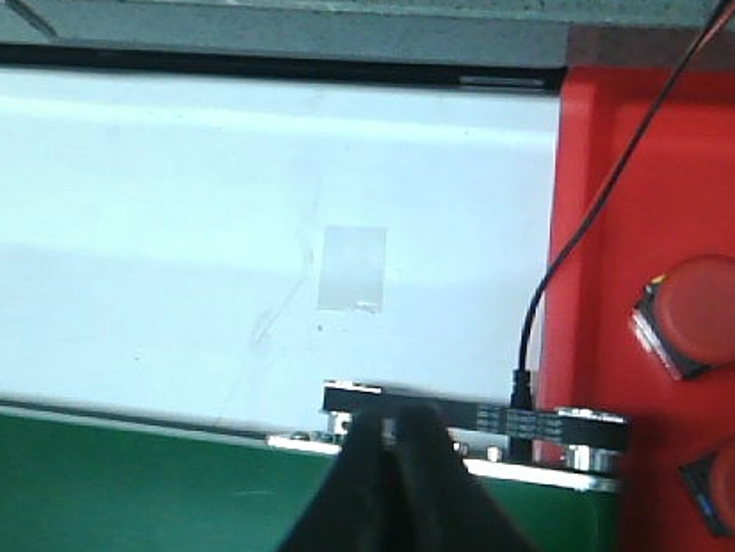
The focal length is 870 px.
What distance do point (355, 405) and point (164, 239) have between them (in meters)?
0.141

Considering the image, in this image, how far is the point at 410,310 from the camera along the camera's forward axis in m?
0.396

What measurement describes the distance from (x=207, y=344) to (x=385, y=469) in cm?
32.5

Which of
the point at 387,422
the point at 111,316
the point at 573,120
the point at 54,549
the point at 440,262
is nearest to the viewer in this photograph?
the point at 387,422

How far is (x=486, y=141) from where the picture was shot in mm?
403

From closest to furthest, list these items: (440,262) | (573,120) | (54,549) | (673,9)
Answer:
(673,9), (54,549), (573,120), (440,262)

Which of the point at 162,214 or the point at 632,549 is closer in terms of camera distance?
the point at 632,549

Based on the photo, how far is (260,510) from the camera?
0.324m

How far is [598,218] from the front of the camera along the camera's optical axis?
38.1cm

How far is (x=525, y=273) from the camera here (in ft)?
1.274

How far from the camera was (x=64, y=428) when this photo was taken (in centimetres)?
34.4

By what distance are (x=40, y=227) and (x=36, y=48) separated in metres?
0.097

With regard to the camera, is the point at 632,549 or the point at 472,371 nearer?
the point at 632,549

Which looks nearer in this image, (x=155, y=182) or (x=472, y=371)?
(x=472, y=371)

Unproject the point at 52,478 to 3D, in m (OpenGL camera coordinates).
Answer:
(-0.120, -0.077, -0.342)

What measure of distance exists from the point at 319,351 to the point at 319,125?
0.357ft

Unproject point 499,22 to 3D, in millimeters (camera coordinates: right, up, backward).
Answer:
(48, 92, -315)

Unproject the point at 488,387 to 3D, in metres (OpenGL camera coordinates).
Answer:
(0.053, -0.048, -0.382)

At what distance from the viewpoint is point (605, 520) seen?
30.0 cm

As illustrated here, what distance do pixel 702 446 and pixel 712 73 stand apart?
151 millimetres

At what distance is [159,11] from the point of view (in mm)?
349

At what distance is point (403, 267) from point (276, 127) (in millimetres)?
95

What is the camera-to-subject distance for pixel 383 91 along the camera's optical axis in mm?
418
